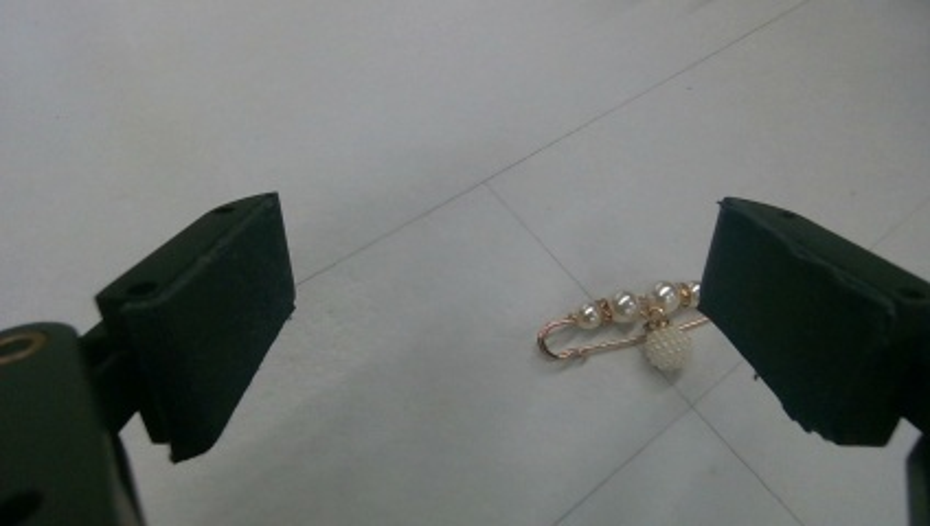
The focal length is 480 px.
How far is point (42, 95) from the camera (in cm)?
18.6
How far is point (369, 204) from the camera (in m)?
0.16
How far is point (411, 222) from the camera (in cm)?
15.6
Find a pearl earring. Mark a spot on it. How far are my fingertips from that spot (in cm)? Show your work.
Where the fingertips would meet: pixel (486, 242), depth: about 10.8 cm
Pearl earring: pixel (628, 307), depth: about 13.5 cm
Ahead = object depth - fingertip depth = 13.5 - 10.8 = 2.7 cm
Right of the fingertips: about 4.1 cm
Down from the fingertips: about 1.7 cm
Distance = sqrt(ahead^2 + right^2 + down^2) = sqrt(2.7^2 + 4.1^2 + 1.7^2) = 5.2 cm
